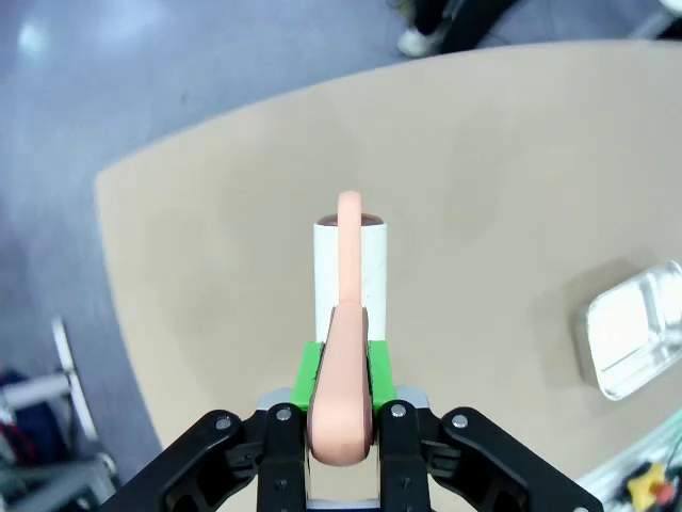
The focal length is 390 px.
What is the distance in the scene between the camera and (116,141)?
132.9 centimetres

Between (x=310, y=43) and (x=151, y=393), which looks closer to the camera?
(x=151, y=393)

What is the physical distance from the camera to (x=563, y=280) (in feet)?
1.371

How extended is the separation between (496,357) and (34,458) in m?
1.590

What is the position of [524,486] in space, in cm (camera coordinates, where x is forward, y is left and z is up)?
(7.5, -4.5, -5.4)

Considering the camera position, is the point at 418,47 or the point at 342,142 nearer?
the point at 342,142

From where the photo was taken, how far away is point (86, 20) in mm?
1393

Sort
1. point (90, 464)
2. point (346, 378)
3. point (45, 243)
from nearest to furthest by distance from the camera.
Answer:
point (346, 378), point (90, 464), point (45, 243)

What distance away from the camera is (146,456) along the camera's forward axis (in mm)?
1233

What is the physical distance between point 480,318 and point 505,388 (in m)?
0.092

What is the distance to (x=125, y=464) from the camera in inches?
48.38

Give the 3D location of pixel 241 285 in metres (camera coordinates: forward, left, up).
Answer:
(0.420, 0.109, -0.026)

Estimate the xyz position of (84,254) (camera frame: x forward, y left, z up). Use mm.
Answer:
(1300, 1003, 29)

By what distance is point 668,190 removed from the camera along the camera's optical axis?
428mm

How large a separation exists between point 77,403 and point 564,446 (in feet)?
5.232

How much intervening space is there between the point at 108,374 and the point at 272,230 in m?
1.258

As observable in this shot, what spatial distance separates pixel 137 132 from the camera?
1.330 meters

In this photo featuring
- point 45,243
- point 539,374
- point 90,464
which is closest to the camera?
point 539,374

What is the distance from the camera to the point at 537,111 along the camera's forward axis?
0.436m

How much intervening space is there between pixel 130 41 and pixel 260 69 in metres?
0.689

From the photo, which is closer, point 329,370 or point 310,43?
point 329,370

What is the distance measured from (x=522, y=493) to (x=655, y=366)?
46.1 cm

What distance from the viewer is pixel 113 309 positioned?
50.51 inches
